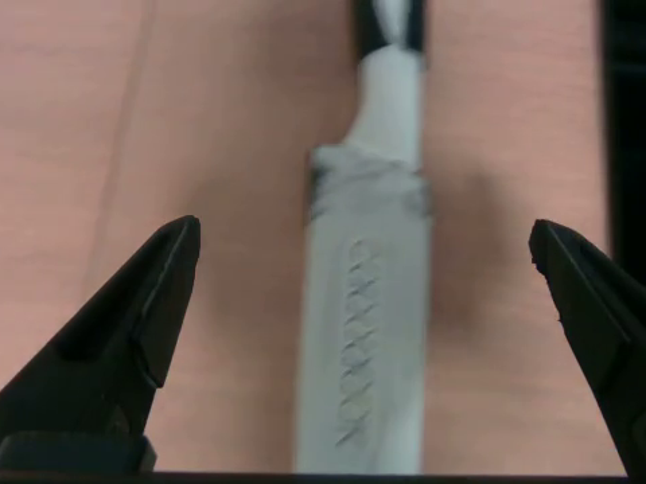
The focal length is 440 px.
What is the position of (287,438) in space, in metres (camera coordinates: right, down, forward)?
(-0.014, 0.078, 0.173)

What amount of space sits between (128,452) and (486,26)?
0.206 meters

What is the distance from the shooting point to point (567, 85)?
0.187 m

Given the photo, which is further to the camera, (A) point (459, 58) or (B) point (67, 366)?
(A) point (459, 58)

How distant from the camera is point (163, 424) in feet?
0.565

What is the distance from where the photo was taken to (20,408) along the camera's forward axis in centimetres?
6.8

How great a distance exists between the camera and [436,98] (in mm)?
190

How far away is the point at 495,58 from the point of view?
191 millimetres

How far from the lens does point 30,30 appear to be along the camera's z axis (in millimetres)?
206

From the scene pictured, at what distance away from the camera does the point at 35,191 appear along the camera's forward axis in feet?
0.641

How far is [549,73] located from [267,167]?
130 mm

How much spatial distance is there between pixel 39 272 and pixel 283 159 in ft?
0.374

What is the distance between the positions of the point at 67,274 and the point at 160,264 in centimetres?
11.3

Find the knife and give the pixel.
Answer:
(362, 363)

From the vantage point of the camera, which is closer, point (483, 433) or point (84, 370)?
point (84, 370)

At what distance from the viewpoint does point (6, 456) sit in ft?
0.198

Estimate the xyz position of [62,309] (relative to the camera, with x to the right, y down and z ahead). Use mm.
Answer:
(-109, 28, 185)
